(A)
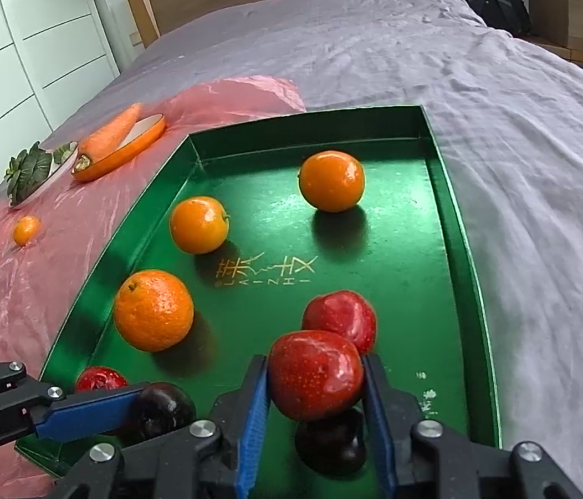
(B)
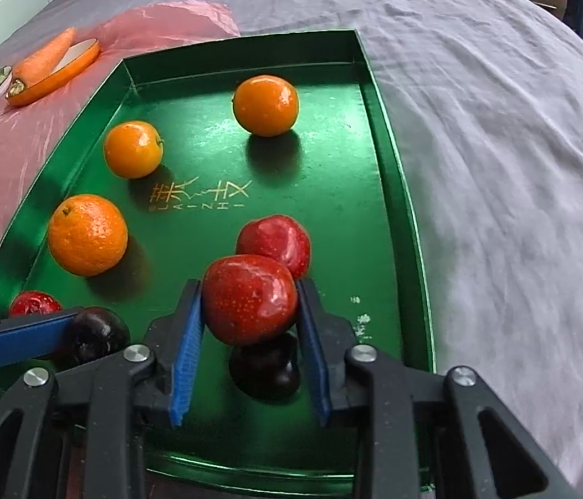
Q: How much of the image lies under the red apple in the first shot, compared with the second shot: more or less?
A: less
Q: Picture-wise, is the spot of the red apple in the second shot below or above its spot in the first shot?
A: above
